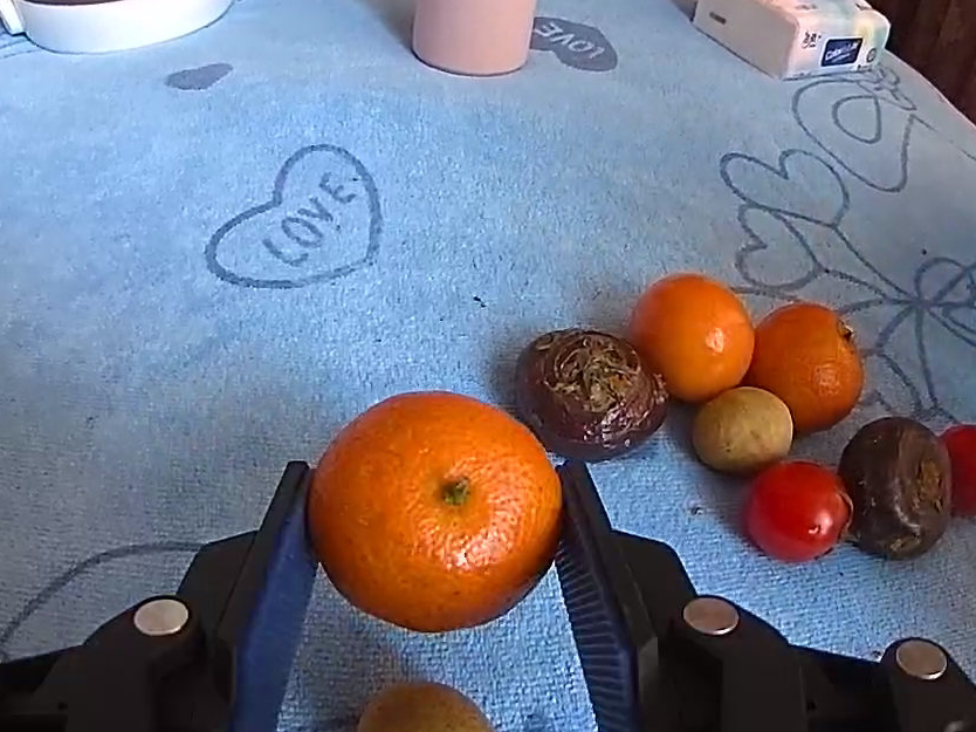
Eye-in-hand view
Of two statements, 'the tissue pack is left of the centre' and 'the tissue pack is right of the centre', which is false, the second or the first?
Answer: The first.
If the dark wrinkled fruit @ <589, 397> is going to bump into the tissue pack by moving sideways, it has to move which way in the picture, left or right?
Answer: Right.
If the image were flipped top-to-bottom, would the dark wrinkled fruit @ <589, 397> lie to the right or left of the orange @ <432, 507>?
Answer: Right.
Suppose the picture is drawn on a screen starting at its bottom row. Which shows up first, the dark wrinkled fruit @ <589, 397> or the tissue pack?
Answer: The dark wrinkled fruit.
